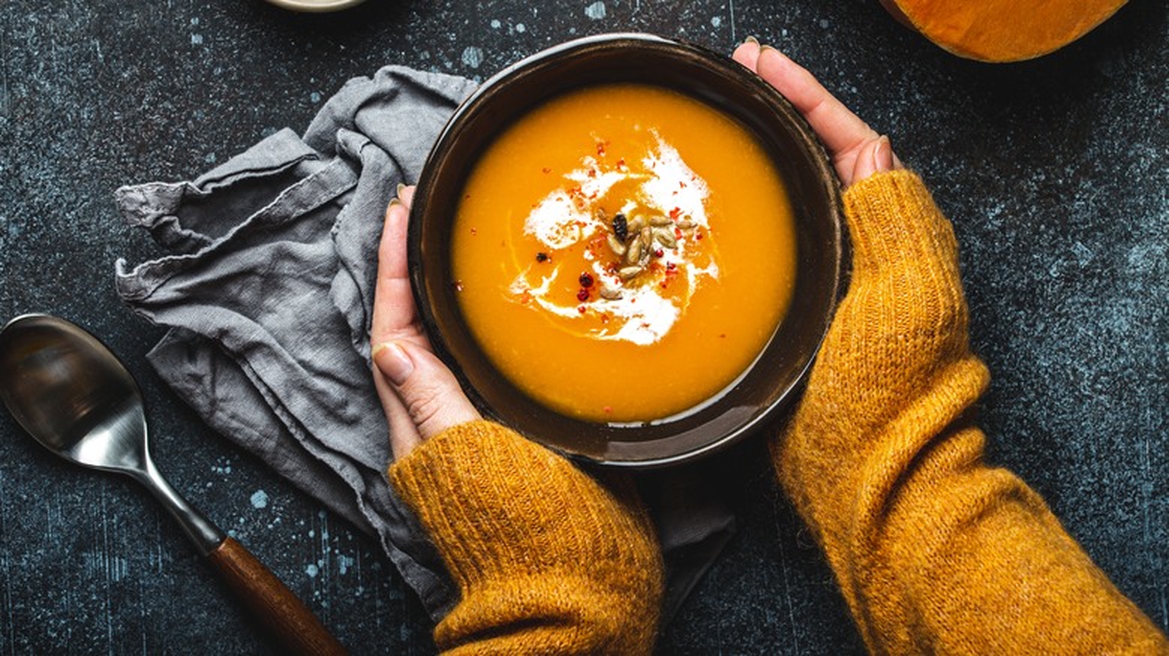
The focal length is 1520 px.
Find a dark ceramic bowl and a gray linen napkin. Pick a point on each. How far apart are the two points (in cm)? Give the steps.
Dark ceramic bowl: at (712, 92), depth ≈ 56.6 cm
Gray linen napkin: at (313, 313), depth ≈ 61.4 cm
Offset across the image ≈ 17.7 cm
Depth offset = 61.4 - 56.6 = 4.8 cm
Straight-line distance = √(offset across the image² + depth offset²) = √(17.7² + 4.8²) = 18.3 cm
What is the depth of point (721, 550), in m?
0.63
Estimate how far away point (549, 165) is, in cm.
57.0
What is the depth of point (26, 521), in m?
0.63
